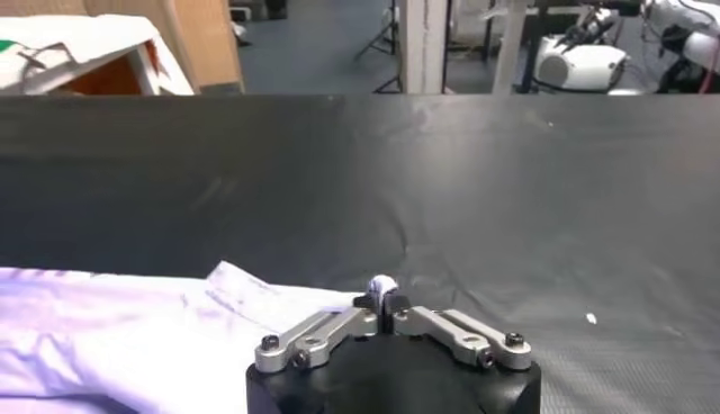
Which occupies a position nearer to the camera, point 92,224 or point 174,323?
point 174,323

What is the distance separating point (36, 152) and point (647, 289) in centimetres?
63.0

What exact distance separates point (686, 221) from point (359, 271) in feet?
0.888

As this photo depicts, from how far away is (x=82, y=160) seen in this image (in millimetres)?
419

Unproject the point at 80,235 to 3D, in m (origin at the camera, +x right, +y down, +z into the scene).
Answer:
(-0.246, 0.020, 0.320)

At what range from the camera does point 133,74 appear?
112.9 cm

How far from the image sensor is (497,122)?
44.3 cm

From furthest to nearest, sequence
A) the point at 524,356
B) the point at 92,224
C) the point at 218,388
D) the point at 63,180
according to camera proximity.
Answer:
the point at 63,180
the point at 92,224
the point at 218,388
the point at 524,356

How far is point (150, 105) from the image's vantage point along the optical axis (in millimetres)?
531

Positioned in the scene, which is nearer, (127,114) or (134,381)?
(134,381)

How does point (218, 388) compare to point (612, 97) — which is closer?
point (218, 388)

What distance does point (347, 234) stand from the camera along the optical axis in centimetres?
30.5

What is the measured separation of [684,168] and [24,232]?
618mm

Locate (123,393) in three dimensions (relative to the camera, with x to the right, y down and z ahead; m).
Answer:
(-0.135, 0.101, 0.206)

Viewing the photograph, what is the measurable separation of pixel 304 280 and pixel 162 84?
1139 millimetres

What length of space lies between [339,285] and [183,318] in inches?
4.18

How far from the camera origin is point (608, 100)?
475 mm

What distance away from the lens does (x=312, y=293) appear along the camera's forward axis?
0.258m

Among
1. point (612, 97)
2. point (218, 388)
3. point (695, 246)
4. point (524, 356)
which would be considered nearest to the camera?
point (524, 356)

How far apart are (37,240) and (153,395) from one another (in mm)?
216

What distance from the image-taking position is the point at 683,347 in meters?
0.217

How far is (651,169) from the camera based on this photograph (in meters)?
0.355

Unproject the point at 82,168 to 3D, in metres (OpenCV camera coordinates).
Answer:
(-0.310, -0.050, 0.406)
